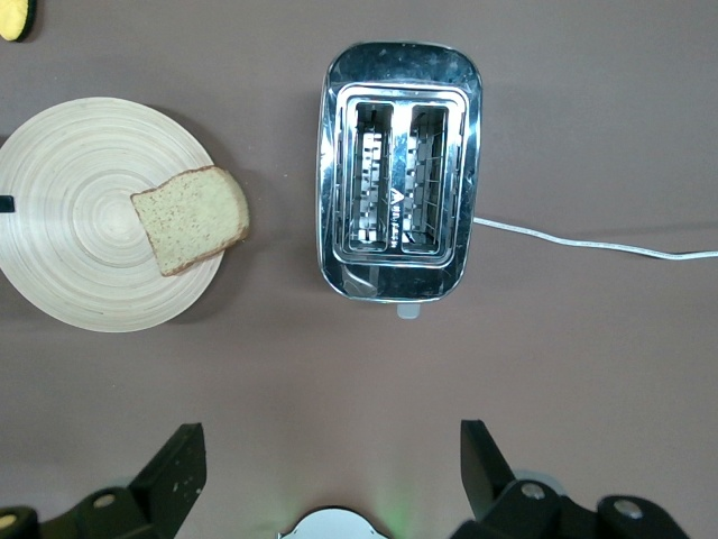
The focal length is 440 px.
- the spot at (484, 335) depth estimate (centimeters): 64.0
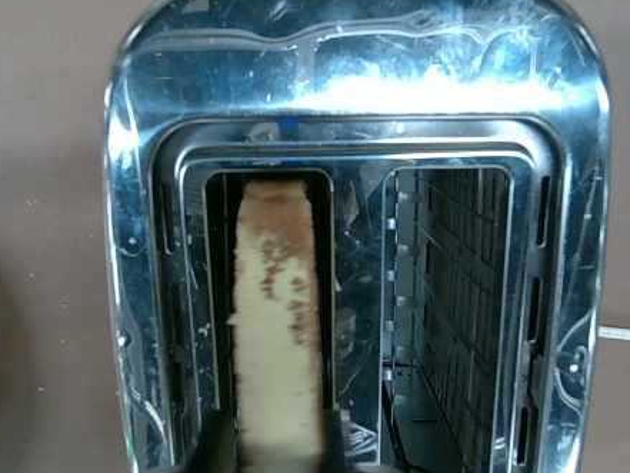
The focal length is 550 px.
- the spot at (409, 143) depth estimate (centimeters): 15.8
